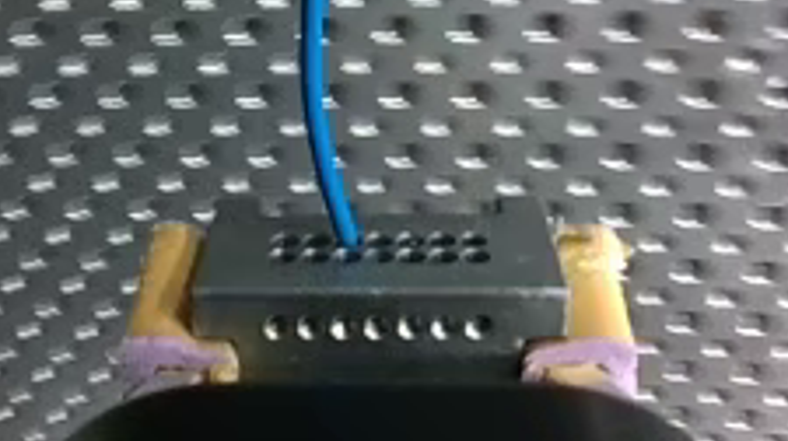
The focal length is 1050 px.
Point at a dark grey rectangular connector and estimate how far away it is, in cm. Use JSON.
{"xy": [418, 306], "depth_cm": 11.1}
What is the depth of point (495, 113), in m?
0.287
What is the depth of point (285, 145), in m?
0.300
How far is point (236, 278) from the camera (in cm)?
11.4
